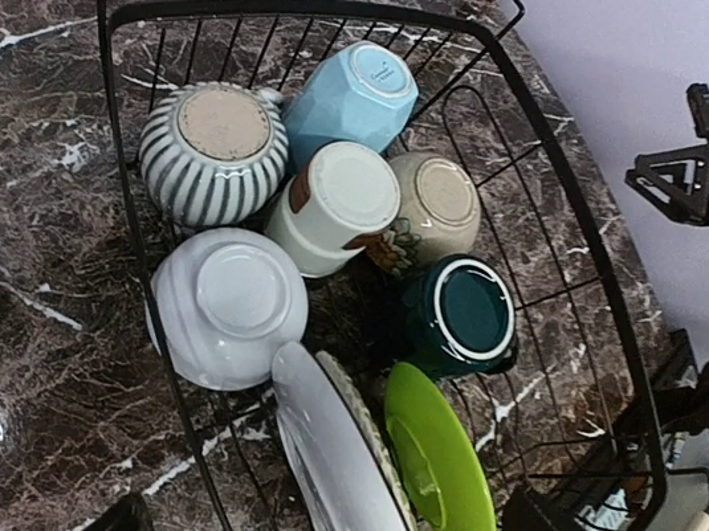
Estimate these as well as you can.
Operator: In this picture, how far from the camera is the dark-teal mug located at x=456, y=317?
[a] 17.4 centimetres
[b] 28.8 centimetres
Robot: [b] 28.8 centimetres
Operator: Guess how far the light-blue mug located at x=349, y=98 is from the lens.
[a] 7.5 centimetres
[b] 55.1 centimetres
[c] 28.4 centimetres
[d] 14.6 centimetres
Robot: [c] 28.4 centimetres
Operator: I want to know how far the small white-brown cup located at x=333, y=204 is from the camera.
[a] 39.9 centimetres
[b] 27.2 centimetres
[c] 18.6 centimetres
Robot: [b] 27.2 centimetres
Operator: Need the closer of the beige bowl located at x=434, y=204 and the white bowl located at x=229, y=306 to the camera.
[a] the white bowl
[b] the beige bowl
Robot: [a] the white bowl
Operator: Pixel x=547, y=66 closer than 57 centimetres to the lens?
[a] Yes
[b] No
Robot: [b] No
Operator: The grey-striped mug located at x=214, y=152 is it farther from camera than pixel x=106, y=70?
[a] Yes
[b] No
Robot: [a] Yes
